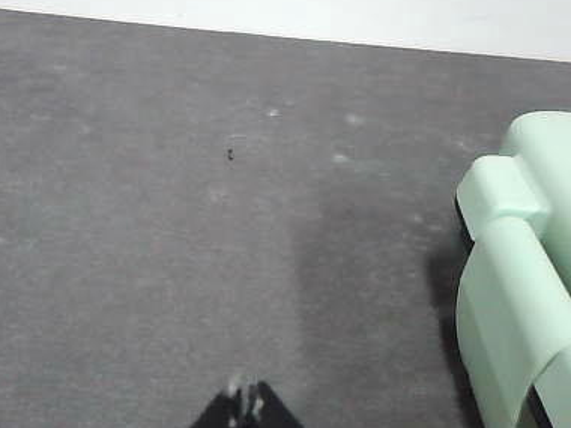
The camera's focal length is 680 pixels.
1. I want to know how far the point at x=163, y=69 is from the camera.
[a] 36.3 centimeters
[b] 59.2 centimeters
b
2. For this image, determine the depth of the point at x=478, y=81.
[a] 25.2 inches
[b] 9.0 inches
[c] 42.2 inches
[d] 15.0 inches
a
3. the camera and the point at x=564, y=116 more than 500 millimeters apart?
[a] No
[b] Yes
a
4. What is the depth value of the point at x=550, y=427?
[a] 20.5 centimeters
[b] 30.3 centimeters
a
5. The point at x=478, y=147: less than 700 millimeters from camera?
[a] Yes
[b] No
a
